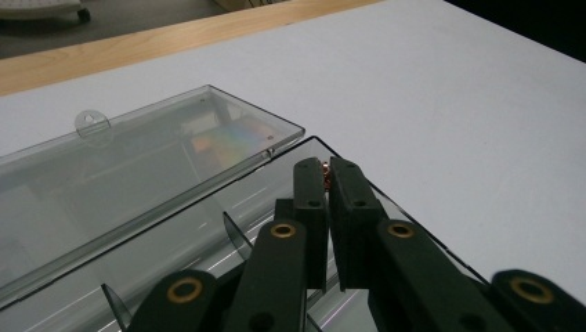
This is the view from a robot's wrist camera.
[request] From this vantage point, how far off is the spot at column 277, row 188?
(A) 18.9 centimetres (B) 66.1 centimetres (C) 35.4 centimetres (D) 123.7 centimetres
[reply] A
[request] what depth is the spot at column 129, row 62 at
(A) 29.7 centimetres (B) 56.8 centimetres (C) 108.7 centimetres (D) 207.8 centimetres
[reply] A
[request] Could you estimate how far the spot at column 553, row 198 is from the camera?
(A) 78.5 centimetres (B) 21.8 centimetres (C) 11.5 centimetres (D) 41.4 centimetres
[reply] B
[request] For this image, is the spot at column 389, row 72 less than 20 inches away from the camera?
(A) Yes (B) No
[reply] A
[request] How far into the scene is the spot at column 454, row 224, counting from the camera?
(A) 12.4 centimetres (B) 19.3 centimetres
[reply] B
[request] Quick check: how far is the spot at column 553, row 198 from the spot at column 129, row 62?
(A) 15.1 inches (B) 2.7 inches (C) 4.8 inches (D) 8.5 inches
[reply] A
